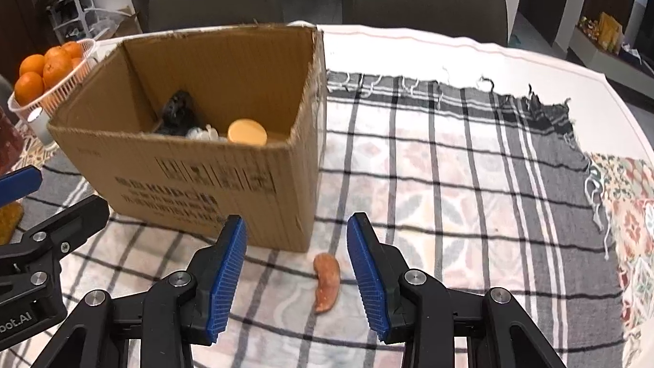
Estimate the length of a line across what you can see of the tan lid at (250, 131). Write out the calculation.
Real size: about 3.9 cm
Endpoints: (228, 129), (266, 134)
Size in the image = sqrt((266 - 228)^2 + (134 - 129)^2) = 38 px
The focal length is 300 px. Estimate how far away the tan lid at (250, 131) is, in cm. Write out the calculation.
Depth = focal length * real size / size in the image = 300 * 3.9 / 38 = 30.8 cm
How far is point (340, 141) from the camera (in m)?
0.355
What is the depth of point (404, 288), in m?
0.073
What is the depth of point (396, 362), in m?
0.185
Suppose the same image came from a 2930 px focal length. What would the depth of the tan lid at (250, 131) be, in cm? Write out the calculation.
Depth = focal length * real size / size in the image = 2930 * 3.9 / 38 = 300.7 cm
